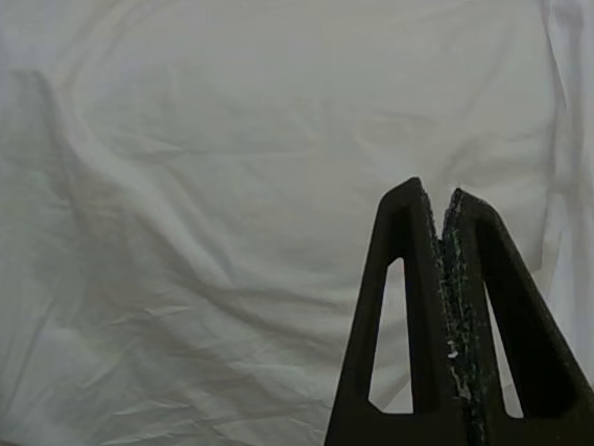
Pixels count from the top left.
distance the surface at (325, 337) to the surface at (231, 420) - 133 mm
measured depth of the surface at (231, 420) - 607 mm
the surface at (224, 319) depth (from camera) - 569 mm
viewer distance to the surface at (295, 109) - 539 mm
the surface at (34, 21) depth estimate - 617 mm
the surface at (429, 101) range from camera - 519 mm
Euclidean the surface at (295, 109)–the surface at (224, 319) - 181 mm
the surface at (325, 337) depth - 542 mm
